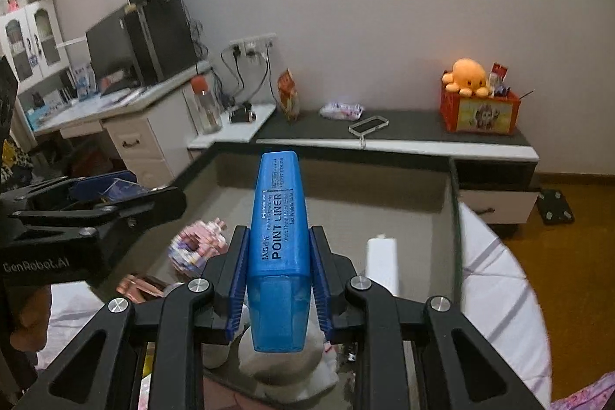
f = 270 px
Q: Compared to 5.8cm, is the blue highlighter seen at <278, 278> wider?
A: No.
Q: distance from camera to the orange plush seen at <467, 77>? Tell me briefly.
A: About 76cm.
